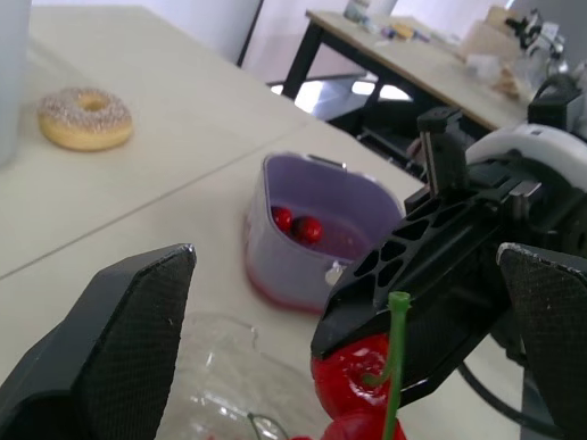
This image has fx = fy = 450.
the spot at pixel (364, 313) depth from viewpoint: 4.6 in
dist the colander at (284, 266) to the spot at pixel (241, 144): 10.4 in
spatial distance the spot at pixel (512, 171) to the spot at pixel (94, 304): 5.2 in
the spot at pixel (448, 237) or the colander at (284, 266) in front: the spot at pixel (448, 237)
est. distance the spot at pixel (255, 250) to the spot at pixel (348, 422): 10.2 in
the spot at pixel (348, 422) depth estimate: 4.2 in
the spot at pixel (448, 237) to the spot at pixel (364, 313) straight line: 1.3 in
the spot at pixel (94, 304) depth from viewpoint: 2.7 in
